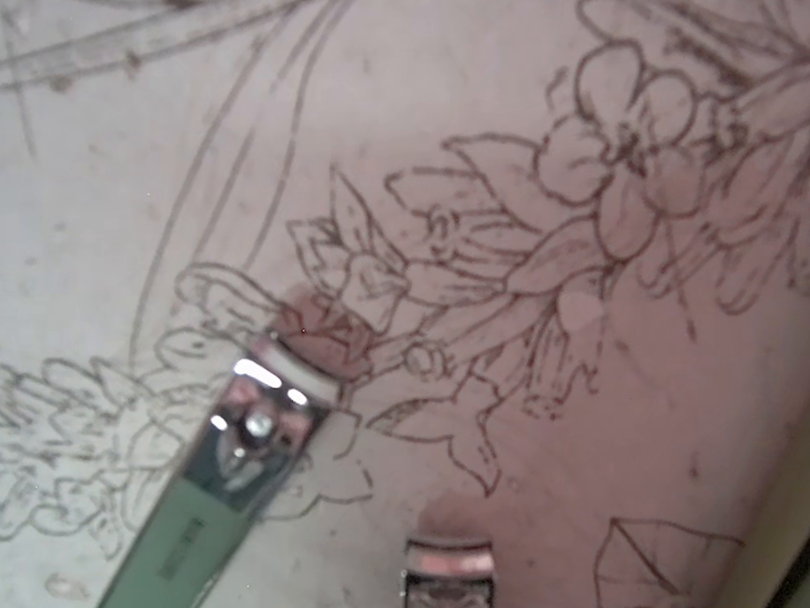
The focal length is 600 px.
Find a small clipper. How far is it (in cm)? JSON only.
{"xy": [280, 394], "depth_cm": 7.1}
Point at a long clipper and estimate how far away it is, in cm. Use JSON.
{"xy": [451, 567], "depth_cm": 8.2}
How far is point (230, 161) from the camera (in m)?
0.072
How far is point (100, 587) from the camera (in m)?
0.091
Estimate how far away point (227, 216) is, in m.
0.074
